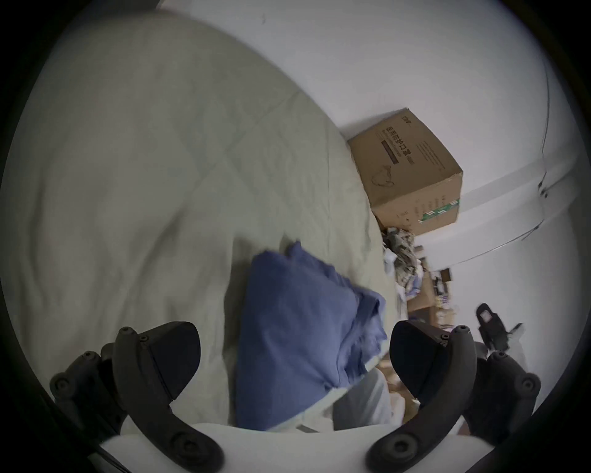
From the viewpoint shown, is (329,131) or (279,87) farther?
(329,131)

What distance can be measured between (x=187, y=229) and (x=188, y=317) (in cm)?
7.4

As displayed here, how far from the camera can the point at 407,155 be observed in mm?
716

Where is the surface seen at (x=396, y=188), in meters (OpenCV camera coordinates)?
(0.478, -0.230, 0.720)

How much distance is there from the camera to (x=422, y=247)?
2362mm

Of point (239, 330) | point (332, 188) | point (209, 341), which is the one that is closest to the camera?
point (209, 341)

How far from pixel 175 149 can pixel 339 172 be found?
493mm

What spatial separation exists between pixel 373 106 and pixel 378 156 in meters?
0.351

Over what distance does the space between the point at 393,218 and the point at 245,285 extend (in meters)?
0.903

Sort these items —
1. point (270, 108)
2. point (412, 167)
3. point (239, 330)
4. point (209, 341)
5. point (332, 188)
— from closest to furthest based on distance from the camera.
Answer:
point (209, 341) → point (239, 330) → point (270, 108) → point (332, 188) → point (412, 167)

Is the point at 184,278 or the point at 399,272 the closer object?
the point at 184,278

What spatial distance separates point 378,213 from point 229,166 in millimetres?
791

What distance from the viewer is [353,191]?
59.7cm

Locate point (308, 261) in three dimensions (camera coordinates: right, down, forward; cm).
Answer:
(1.6, 3.2, 22.2)

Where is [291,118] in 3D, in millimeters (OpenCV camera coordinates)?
(-12, -321, 400)

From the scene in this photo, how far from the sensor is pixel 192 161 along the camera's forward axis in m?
0.152

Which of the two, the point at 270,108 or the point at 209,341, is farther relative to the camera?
the point at 270,108

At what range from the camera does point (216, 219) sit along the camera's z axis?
0.159 metres

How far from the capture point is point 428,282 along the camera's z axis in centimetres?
140.3

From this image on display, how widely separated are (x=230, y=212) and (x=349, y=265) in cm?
27.9

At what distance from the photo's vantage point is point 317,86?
2.354ft

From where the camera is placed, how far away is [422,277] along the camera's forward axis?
3.296 ft

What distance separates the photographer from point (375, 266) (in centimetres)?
53.3
